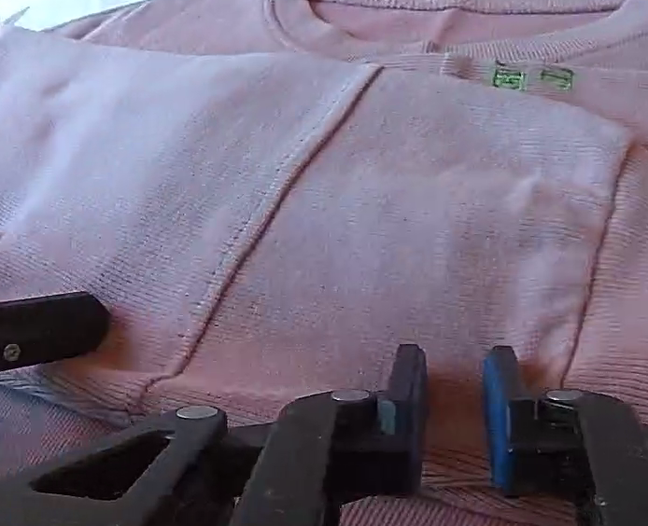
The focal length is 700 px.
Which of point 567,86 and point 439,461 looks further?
point 567,86

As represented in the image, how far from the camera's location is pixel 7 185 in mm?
274

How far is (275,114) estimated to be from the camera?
0.827ft

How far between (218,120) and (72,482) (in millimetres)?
195

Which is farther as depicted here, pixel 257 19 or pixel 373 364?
pixel 257 19

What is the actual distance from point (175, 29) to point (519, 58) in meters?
0.18

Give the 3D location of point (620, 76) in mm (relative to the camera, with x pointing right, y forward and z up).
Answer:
(107, 232, 68)

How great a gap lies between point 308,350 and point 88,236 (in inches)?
3.84

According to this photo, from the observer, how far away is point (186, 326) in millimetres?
198

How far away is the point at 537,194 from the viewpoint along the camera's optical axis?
0.20 meters

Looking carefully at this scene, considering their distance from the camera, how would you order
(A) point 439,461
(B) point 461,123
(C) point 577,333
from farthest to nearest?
(B) point 461,123
(C) point 577,333
(A) point 439,461

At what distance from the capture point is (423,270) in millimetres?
191

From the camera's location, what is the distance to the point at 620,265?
0.18m

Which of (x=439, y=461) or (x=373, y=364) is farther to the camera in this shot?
(x=373, y=364)

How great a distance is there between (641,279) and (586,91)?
8.6 cm

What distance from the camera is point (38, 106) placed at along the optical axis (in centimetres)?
31.0

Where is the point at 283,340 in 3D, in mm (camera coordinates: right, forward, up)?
(-11, 189, -21)

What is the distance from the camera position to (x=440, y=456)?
5.19 inches

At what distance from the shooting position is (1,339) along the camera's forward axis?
0.561ft

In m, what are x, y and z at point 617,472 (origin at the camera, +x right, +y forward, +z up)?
(0.033, 0.074, -0.025)

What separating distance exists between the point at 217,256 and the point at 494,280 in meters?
0.08

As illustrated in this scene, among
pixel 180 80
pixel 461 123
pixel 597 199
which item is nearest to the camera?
pixel 597 199

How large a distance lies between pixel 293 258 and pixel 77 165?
113 millimetres
